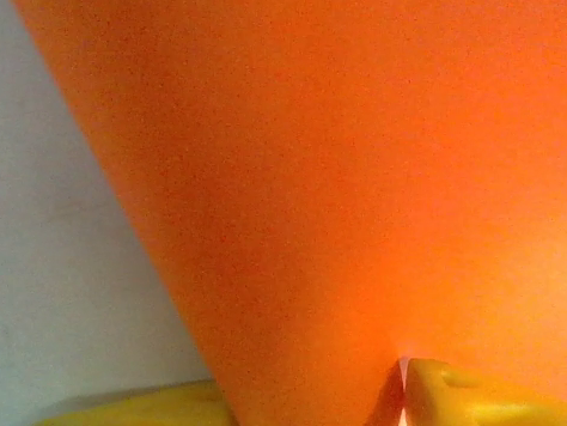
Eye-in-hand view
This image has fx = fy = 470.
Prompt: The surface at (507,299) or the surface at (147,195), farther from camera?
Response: The surface at (507,299).

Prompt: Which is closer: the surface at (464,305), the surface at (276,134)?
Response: The surface at (276,134).

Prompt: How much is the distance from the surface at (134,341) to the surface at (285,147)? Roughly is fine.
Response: 4cm.

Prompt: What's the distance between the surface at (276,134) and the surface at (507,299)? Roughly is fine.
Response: 6cm.

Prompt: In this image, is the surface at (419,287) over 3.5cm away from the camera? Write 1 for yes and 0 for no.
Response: 1

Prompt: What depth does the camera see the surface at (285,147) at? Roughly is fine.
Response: 7cm.

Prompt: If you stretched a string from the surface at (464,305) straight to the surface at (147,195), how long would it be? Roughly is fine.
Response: 6cm.

